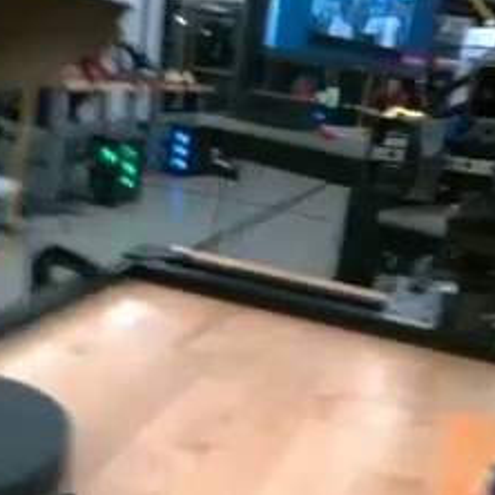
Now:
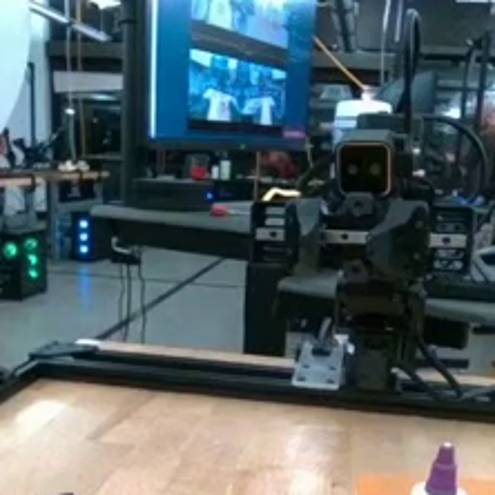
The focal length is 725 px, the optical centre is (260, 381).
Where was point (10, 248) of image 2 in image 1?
[107, 154]
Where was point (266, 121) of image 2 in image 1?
[388, 43]
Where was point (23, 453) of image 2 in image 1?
[109, 349]
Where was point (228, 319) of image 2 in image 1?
[318, 251]
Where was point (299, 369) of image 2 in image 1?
[393, 302]
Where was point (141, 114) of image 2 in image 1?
[260, 23]
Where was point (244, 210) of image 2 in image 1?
[353, 134]
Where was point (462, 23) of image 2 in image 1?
out of view
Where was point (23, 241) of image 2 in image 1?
[121, 149]
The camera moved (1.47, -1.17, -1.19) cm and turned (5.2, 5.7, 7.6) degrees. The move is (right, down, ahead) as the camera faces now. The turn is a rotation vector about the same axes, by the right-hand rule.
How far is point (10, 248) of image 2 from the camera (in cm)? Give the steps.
Same point in image 1: (107, 154)
Lens distortion: small
With the camera's turn undone = (107, 154) rotated by (-5.2, -5.7, -7.6) degrees = (10, 246)
Parallax in y = 246 − 248 = -2 px, too small to triangulate
Depth ≈ 396.3 cm
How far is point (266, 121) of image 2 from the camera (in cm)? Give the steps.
Same point in image 1: (388, 43)
Lens distortion: small
With the camera's turn undone = (388, 43) rotated by (-5.2, -5.7, -7.6) degrees = (272, 114)
Parallax in y = 114 − 121 = -7 px, too small to triangulate
Depth ≈ 152.6 cm
